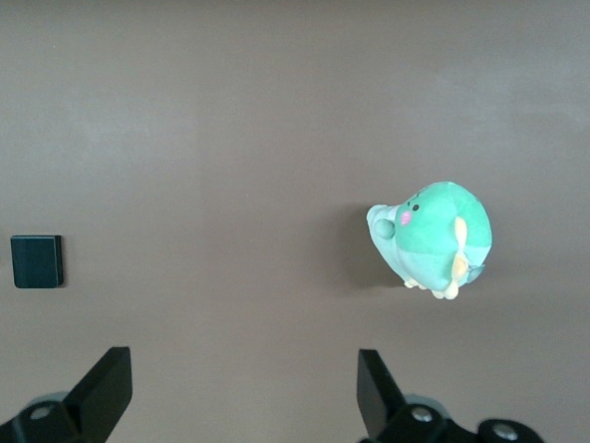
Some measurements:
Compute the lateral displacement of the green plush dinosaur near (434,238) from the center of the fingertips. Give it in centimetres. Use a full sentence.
Centering the tool tip on the green plush dinosaur near (434,238) calls for a sideways translation of 19cm to the right.

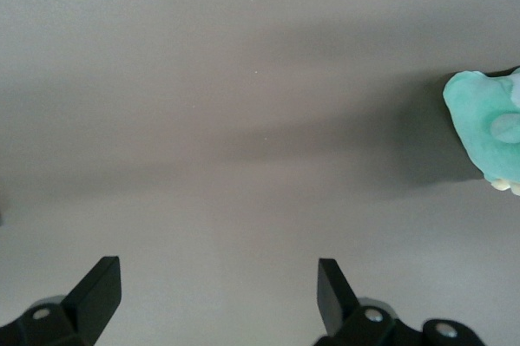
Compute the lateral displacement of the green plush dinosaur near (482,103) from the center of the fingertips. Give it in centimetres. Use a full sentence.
Centering the tool tip on the green plush dinosaur near (482,103) calls for a sideways translation of 21cm to the right.

